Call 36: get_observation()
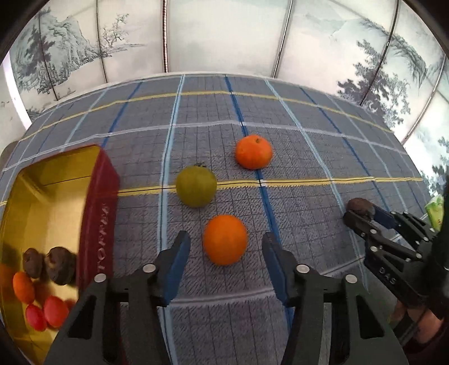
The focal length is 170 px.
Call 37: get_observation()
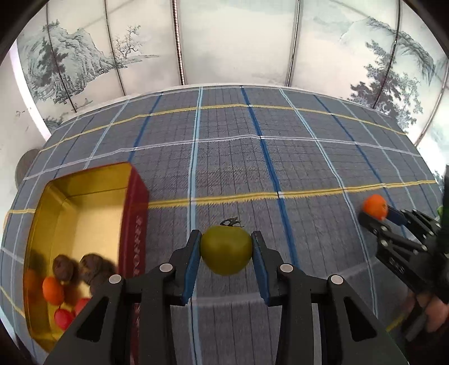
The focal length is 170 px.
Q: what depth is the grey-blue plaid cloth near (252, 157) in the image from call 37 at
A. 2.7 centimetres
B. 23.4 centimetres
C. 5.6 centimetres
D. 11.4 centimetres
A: B. 23.4 centimetres
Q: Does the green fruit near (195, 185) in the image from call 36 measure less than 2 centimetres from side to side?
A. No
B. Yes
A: A. No
